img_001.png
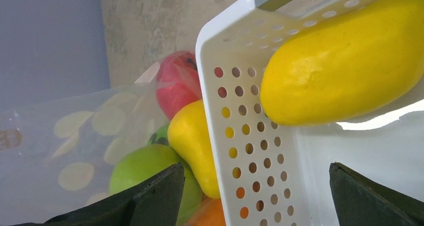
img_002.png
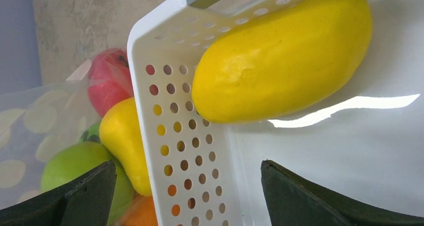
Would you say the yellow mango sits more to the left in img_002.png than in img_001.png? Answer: Yes.
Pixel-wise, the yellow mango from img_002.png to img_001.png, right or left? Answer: Right.
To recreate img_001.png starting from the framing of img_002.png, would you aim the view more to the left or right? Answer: Left.
